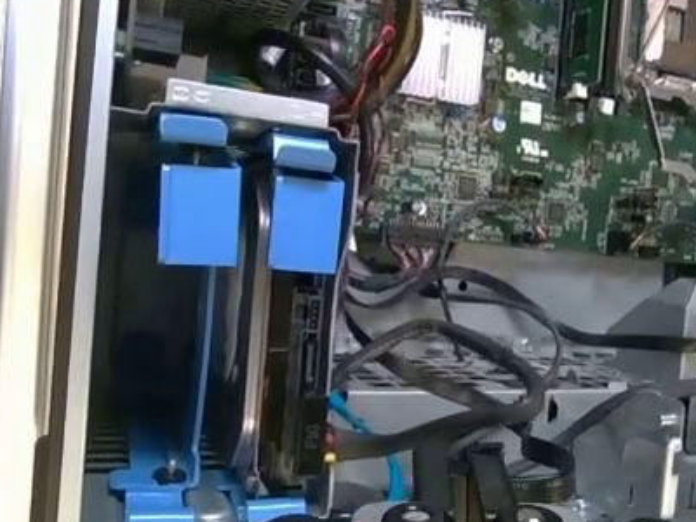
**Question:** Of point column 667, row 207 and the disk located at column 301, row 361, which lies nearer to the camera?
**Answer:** disk located at column 301, row 361

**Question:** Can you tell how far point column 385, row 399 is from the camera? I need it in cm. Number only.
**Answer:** 26.6

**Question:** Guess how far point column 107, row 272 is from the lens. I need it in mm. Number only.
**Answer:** 312

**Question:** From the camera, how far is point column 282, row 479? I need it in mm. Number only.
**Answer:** 197

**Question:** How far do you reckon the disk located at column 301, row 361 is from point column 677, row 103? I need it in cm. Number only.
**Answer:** 32.4

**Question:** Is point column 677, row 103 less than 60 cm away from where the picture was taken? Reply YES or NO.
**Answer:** YES

